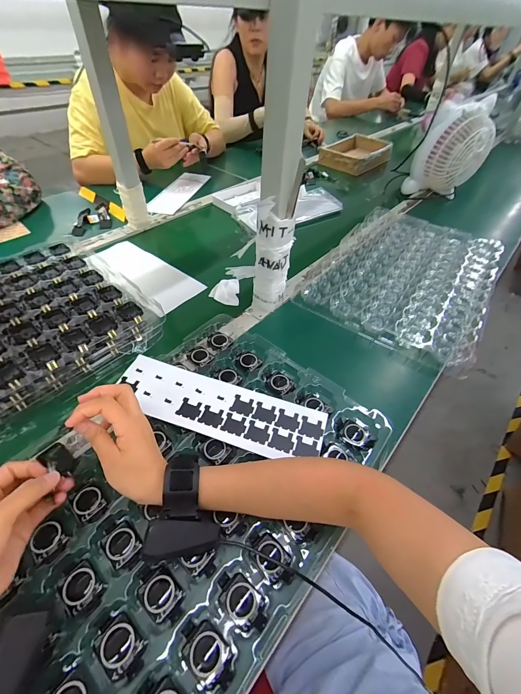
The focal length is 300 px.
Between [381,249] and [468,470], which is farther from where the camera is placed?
[468,470]

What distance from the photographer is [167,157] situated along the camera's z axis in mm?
912

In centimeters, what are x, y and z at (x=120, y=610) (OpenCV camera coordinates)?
(-13.3, 25.0, 28.6)

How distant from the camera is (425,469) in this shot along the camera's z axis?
1.188 metres

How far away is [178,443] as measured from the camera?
0.397m

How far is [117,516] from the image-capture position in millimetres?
340

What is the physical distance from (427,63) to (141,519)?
256.5 centimetres

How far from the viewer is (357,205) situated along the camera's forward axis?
3.784 feet

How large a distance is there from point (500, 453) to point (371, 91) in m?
2.076

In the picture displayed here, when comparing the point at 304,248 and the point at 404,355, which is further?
the point at 304,248

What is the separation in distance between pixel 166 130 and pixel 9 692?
1.333 metres

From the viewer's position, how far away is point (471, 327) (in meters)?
0.568

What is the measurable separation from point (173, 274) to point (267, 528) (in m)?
0.518

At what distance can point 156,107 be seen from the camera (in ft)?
3.304

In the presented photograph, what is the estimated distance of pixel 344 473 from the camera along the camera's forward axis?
12.18 inches

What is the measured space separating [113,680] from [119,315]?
424mm

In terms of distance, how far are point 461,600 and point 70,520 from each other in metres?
0.366

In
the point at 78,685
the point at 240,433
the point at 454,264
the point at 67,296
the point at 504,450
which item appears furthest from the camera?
the point at 504,450

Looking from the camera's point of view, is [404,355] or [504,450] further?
[504,450]

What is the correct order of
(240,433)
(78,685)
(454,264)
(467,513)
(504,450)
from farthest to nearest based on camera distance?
1. (504,450)
2. (467,513)
3. (454,264)
4. (240,433)
5. (78,685)

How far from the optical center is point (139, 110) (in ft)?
3.176

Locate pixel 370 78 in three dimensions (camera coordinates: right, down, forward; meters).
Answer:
(0.622, -1.516, 1.701)

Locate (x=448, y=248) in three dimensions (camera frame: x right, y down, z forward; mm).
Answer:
(470, -246, 754)
